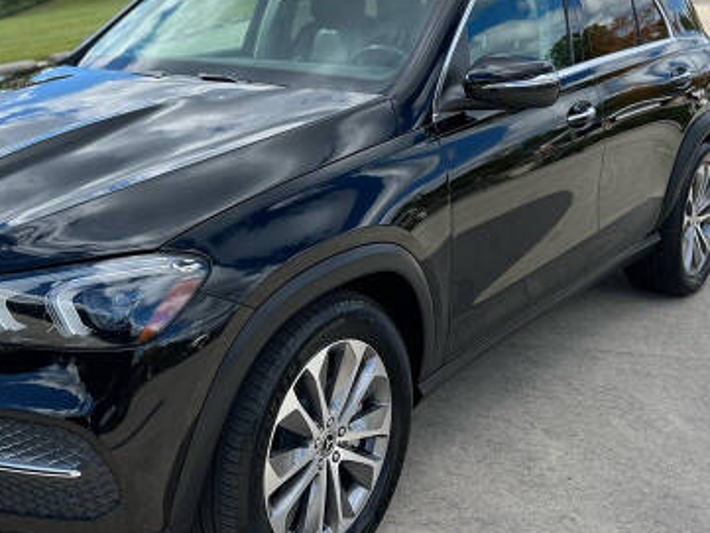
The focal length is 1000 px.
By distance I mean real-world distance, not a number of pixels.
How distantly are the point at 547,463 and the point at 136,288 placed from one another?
1.92m

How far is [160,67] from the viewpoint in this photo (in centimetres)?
363

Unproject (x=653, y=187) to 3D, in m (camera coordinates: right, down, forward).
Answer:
(1.35, -0.36, 4.65)

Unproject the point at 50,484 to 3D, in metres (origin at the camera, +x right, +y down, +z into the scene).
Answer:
(-0.69, 0.49, 2.23)

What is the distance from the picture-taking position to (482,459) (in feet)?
11.9

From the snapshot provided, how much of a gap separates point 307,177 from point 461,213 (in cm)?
71

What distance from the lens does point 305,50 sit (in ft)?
11.5

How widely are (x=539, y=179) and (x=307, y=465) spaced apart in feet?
4.73

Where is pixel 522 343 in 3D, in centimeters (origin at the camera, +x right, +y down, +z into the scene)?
(75, 34, 467)

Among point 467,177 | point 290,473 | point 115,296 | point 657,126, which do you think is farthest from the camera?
point 657,126

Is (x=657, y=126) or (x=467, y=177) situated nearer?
(x=467, y=177)

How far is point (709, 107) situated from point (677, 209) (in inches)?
22.7

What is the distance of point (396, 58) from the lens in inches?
128

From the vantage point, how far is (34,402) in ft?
7.18

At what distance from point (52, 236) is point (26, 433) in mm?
452

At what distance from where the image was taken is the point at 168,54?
3733 millimetres

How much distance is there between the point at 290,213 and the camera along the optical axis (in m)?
2.52

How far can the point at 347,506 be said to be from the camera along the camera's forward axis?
2925 millimetres

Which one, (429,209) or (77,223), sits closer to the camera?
(77,223)

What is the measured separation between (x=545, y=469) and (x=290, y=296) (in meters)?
1.53

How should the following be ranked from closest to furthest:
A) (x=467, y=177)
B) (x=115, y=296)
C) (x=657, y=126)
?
(x=115, y=296) < (x=467, y=177) < (x=657, y=126)

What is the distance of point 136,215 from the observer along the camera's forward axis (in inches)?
92.6

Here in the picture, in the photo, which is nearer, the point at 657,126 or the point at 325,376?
the point at 325,376
